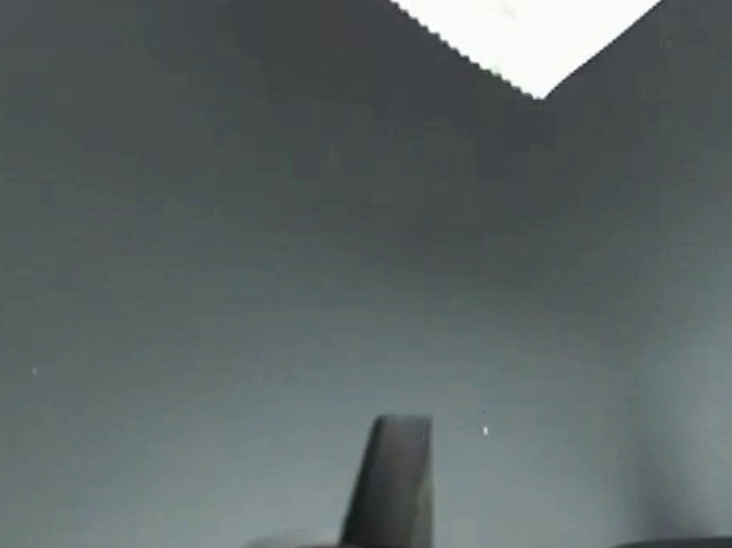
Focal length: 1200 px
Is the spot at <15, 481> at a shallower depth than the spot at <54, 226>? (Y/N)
N
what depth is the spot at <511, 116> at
about 0.372 m
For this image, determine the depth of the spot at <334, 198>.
about 0.400 m
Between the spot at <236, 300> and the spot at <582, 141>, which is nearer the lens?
the spot at <582, 141>
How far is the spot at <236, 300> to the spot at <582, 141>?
about 0.136 m
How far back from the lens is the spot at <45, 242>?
about 0.425 m
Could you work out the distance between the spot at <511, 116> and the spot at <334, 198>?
about 0.066 m
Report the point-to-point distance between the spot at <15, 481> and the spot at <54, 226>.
about 0.140 m
